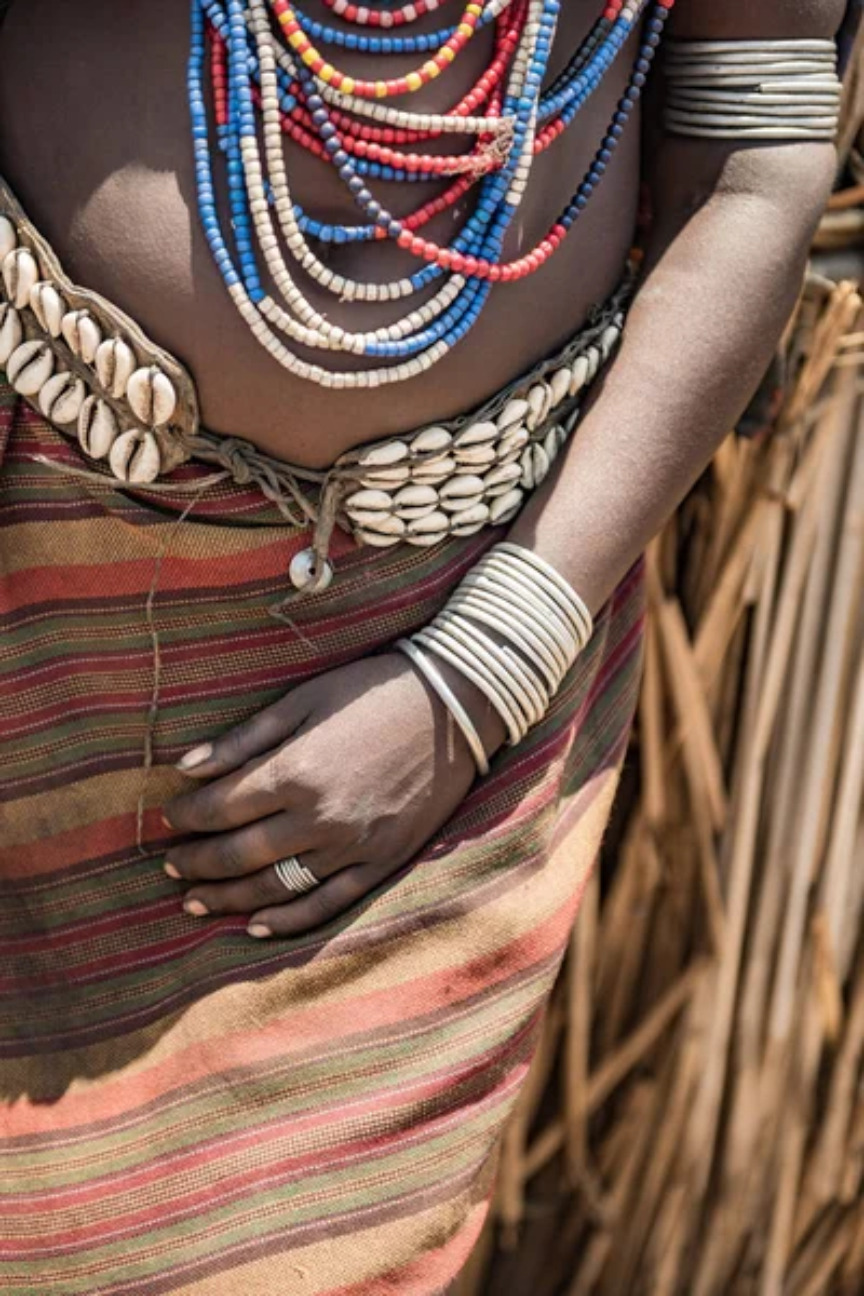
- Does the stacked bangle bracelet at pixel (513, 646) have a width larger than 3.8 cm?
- yes
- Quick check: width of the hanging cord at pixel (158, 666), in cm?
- ~0.2 cm
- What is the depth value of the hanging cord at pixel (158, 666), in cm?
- ~116.1 cm
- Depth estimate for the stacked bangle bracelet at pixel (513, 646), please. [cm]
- ~114.8 cm
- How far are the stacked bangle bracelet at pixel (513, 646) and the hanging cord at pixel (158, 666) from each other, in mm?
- ~179 mm
